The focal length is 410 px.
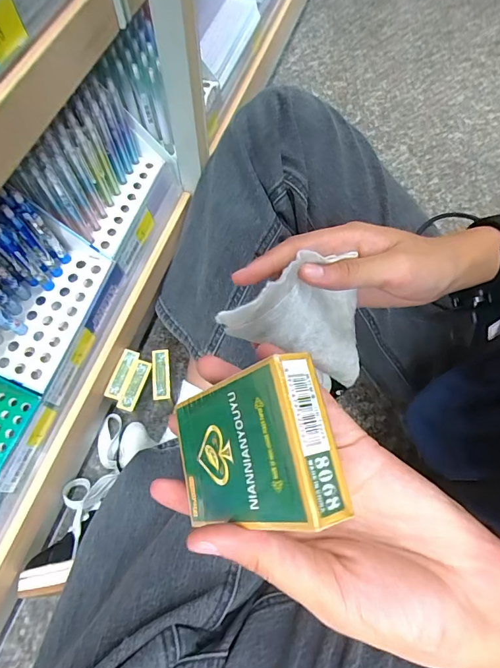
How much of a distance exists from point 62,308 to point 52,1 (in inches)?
9.95

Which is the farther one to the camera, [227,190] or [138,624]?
[227,190]

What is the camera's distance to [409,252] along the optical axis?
0.25 meters

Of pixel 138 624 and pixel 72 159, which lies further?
pixel 72 159

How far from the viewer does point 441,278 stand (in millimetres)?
254

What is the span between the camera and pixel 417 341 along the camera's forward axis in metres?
0.43

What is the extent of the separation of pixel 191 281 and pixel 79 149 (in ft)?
0.58

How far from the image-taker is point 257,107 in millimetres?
417

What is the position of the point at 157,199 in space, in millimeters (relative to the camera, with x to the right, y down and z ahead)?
(-111, -162, 488)

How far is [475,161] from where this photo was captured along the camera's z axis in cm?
70.9

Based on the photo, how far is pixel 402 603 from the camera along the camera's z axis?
14.7cm

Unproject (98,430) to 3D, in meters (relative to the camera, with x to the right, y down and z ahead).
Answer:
(-0.190, 0.121, 0.510)

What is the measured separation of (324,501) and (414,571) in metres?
0.06

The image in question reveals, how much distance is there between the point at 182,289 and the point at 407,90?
0.62 meters

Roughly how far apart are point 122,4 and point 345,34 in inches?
26.04

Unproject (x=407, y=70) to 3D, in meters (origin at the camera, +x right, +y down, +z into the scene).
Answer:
(0.307, -0.515, 0.789)

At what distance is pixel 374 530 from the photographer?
6.73 inches

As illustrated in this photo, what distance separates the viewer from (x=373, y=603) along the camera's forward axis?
0.480ft

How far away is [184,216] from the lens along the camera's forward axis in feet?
1.69

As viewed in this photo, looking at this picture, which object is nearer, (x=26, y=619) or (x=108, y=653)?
(x=108, y=653)

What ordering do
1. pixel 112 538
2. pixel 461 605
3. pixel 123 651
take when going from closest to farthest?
1. pixel 461 605
2. pixel 123 651
3. pixel 112 538

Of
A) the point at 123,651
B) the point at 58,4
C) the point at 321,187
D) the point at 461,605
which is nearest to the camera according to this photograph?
the point at 461,605

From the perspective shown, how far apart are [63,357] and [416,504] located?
34.1cm
